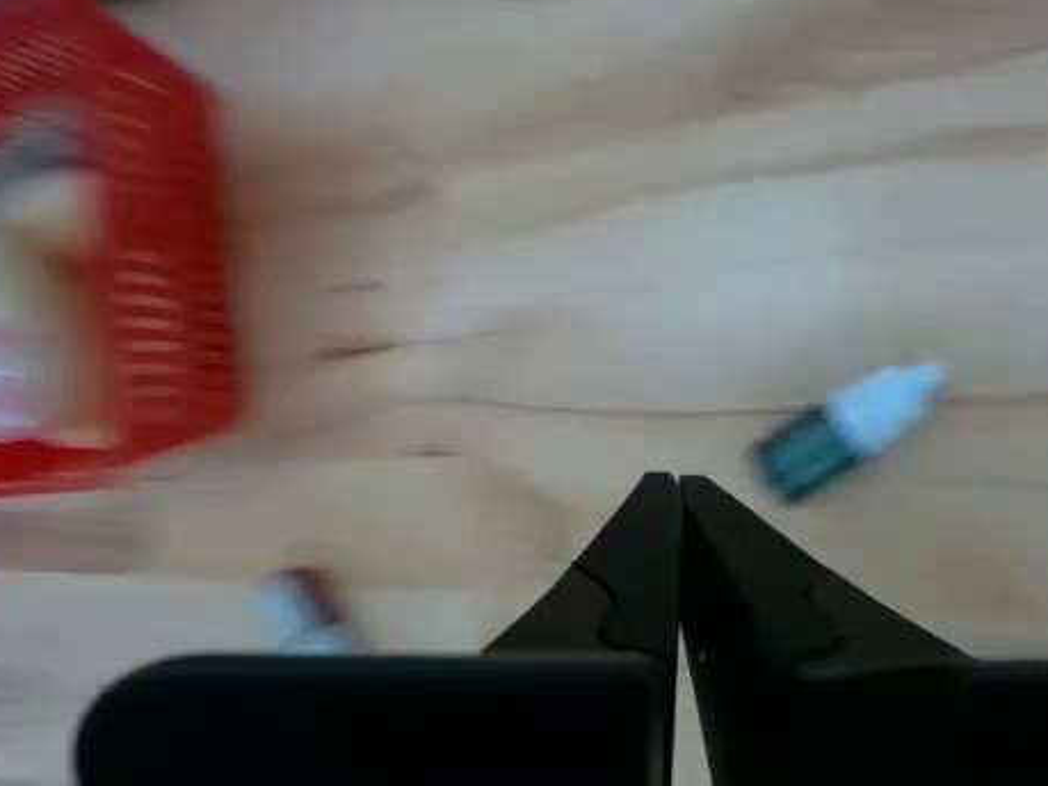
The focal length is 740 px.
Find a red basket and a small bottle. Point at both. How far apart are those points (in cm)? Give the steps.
Red basket: pixel (37, 46), depth ≈ 23.3 cm
Small bottle: pixel (843, 430), depth ≈ 17.4 cm
Gap in the image plane ≈ 26.4 cm
Depth gap = 23.3 - 17.4 = 5.9 cm
Total distance = √(gap in the image plane² + depth gap²) = √(26.4² + 5.9²) = 27.1 cm
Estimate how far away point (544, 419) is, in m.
0.225
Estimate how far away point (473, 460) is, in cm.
23.5
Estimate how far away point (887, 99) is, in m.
0.183
